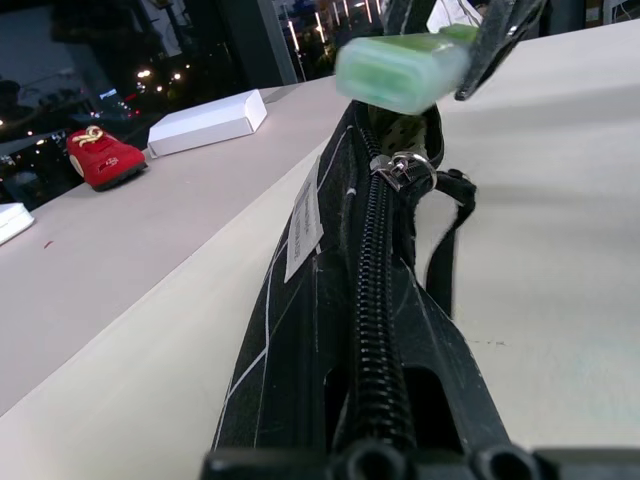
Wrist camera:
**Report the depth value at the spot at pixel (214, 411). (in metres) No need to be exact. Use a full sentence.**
In this image, the depth of the spot at pixel (214, 411) is roughly 0.16 metres.

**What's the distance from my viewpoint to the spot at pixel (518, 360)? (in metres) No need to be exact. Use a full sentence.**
The spot at pixel (518, 360) appears at a camera distance of 0.14 metres.

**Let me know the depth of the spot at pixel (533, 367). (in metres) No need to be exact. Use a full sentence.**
The estimated depth of the spot at pixel (533, 367) from the camera is 0.14 metres.

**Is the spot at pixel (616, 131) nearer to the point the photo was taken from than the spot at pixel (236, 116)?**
yes

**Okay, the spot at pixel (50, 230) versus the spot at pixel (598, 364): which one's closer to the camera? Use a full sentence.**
Depth-wise, of the spot at pixel (50, 230) and the spot at pixel (598, 364), the nearer is the spot at pixel (598, 364).

